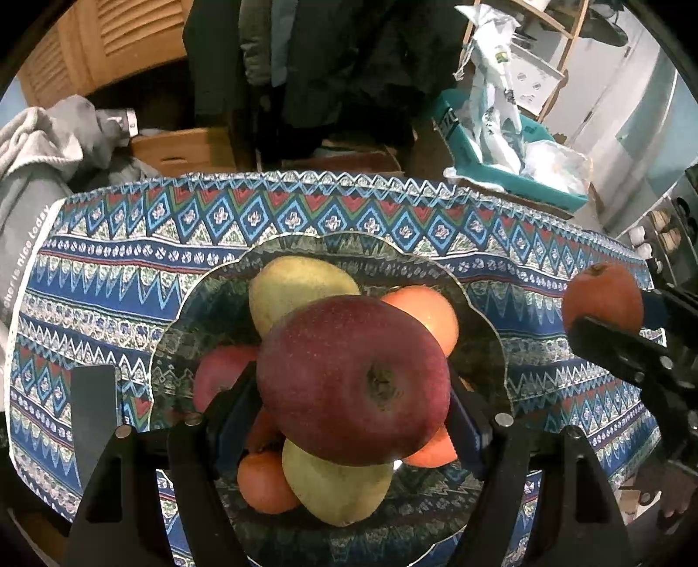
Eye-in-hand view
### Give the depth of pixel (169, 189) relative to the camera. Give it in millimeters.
218 mm

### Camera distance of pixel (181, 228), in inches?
8.5 in

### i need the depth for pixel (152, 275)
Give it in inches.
7.9 in

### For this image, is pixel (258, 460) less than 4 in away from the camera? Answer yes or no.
no

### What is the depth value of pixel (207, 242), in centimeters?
22.1 cm

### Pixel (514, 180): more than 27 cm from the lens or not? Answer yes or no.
yes

